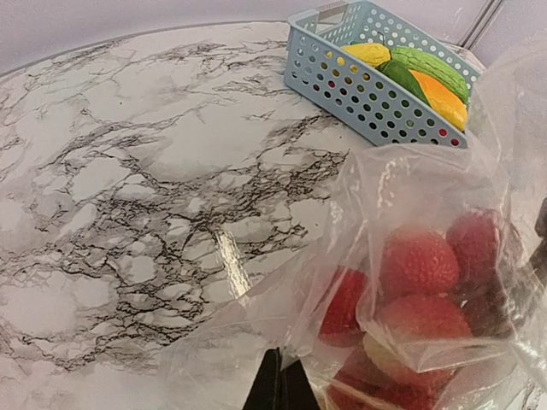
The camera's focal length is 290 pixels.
1. For this image, is the surface at (x=186, y=67) less than 100 mm away from the camera? Reply YES or NO.
NO
2. When you look at this picture and think about how far things are from the camera, which would you say is nearer, the surface at (x=97, y=295) or the surface at (x=253, y=393)?
The surface at (x=253, y=393)
3. Which is nearer to us in this shot, the surface at (x=153, y=259) or the surface at (x=117, y=76)?
The surface at (x=153, y=259)
4. The surface at (x=214, y=130) and the surface at (x=173, y=357): which is further from the camera?
The surface at (x=214, y=130)
5. Estimate the distance that separates the surface at (x=186, y=67) and the surface at (x=214, y=130). A rough figure will do.
113 mm
